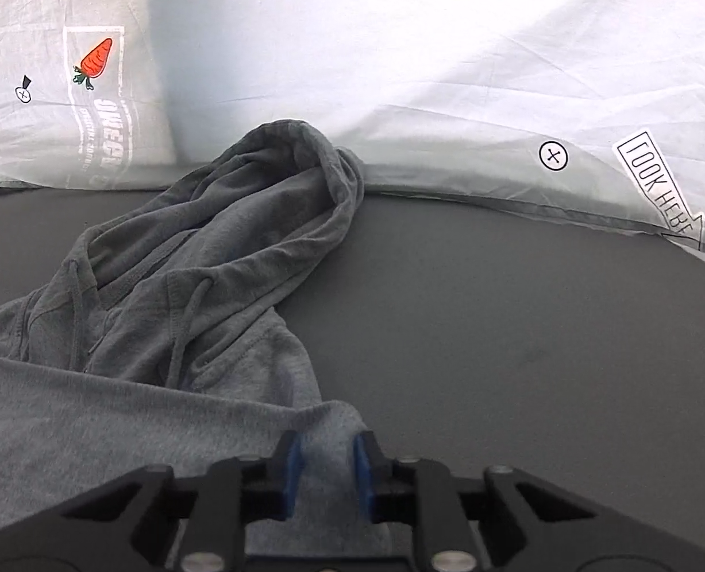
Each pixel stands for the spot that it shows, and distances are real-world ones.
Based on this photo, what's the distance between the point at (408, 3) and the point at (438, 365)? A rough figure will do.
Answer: about 278 mm
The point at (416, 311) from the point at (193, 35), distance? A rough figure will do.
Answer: about 305 mm
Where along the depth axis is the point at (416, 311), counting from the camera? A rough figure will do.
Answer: about 265 mm
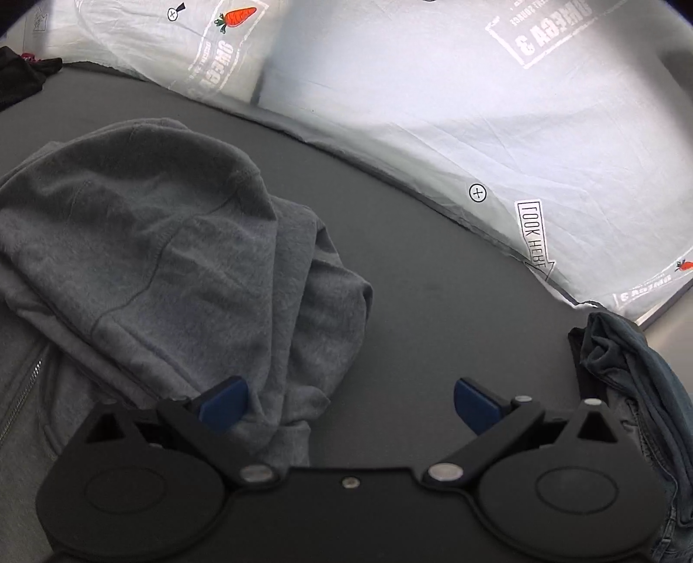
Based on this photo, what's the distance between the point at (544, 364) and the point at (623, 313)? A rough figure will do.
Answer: about 348 mm
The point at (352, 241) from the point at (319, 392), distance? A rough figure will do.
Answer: about 178 mm
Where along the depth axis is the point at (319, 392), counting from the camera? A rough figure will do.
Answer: about 177 mm
